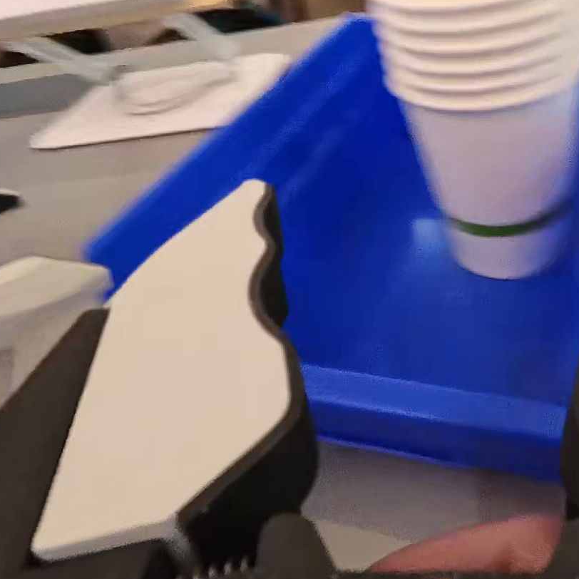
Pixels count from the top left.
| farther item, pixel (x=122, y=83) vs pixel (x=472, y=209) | pixel (x=122, y=83) |
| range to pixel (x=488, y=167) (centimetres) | 23.5 |
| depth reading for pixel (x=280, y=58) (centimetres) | 63.0 |
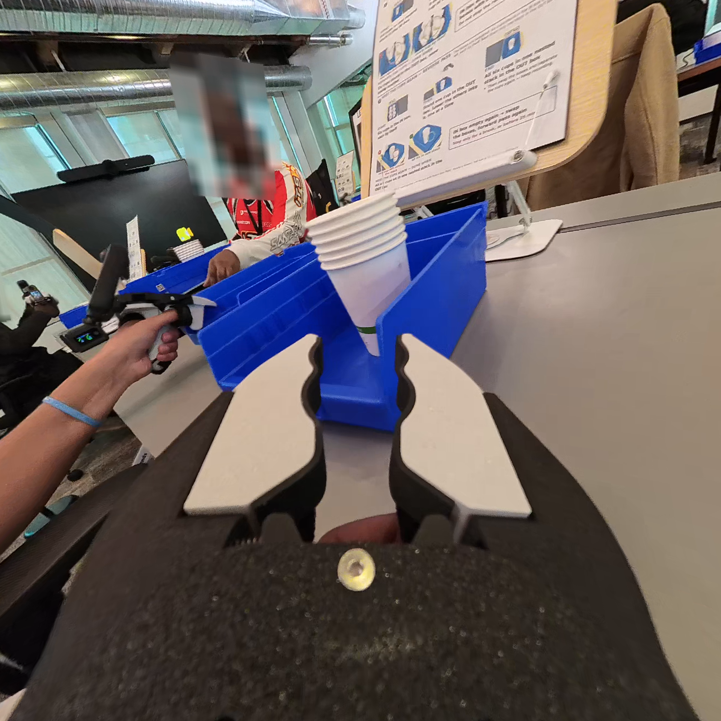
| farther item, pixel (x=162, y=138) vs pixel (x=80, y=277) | pixel (x=162, y=138) |
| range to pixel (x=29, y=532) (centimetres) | 148.6 |
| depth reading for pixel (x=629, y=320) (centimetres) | 25.3 |
